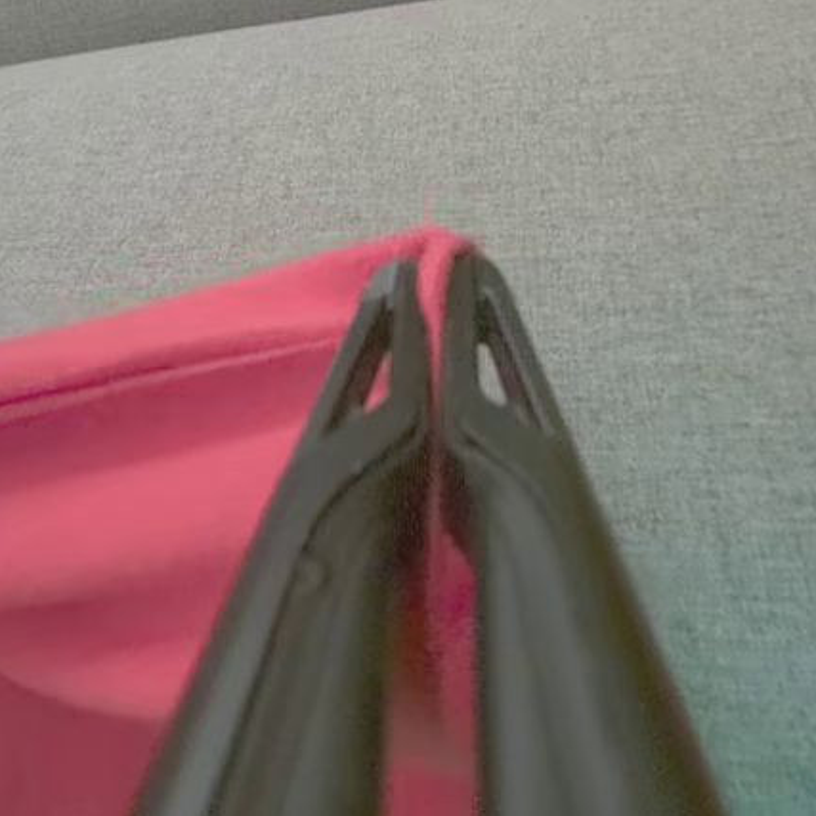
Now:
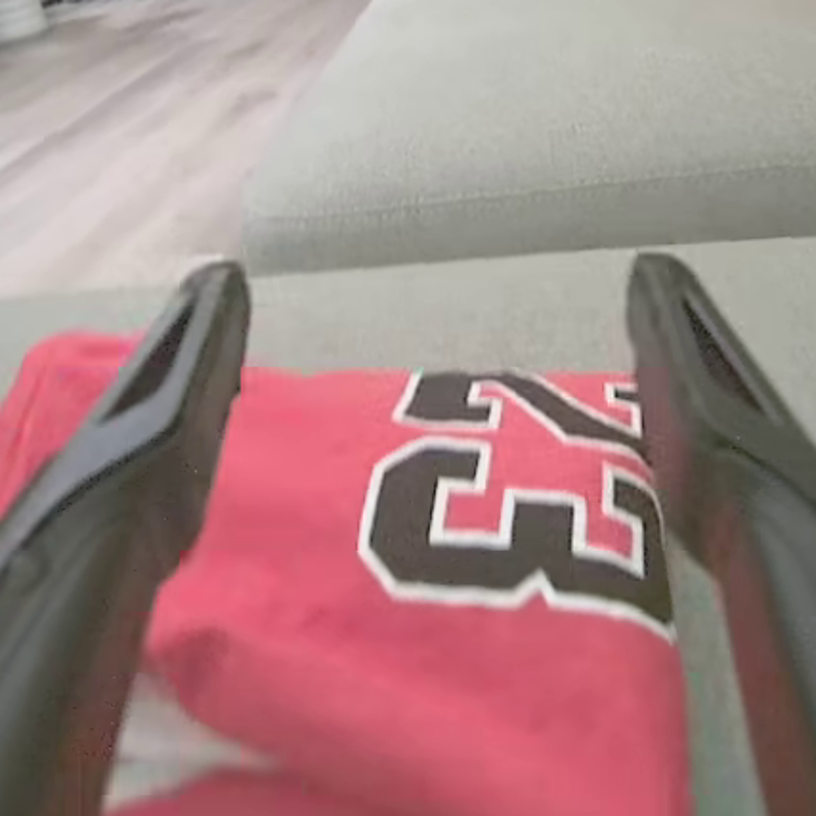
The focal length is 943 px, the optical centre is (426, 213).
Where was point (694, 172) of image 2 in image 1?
out of view
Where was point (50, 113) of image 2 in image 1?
out of view
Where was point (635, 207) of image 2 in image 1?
out of view
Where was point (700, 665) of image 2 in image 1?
out of view
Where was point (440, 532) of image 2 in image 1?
out of view
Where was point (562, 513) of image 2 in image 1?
out of view
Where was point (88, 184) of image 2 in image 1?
out of view
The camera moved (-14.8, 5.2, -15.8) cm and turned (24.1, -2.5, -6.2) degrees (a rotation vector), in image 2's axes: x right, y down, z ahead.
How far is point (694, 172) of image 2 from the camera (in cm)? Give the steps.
In image 1: out of view, so can't triangulate
Estimated depth ≈ 60.2 cm
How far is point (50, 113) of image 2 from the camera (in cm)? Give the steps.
In image 1: out of view, so can't triangulate
Estimated depth ≈ 231.0 cm
